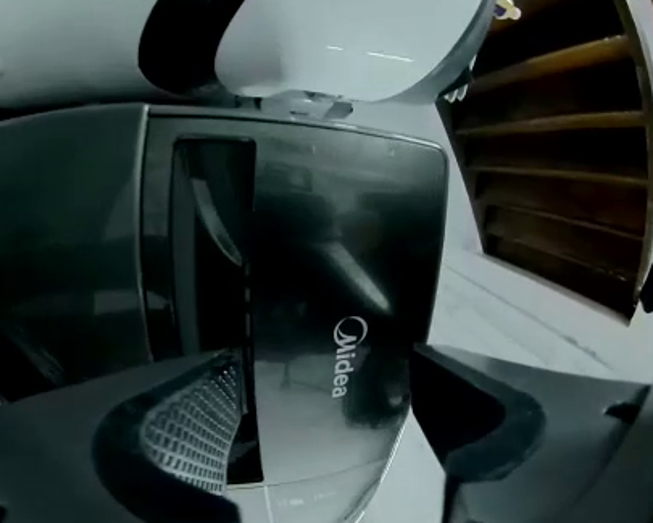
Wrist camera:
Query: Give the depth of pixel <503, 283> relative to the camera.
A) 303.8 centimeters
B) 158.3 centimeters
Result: B) 158.3 centimeters
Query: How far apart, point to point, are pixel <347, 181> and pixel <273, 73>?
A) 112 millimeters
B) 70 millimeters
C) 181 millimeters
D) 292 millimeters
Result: D) 292 millimeters
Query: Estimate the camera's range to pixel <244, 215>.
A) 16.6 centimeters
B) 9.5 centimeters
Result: B) 9.5 centimeters
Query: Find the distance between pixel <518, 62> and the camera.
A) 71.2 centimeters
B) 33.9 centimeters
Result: A) 71.2 centimeters
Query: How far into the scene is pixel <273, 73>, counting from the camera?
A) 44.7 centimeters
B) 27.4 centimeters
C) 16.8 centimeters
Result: B) 27.4 centimeters
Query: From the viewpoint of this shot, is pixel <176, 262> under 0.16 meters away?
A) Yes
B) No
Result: A) Yes
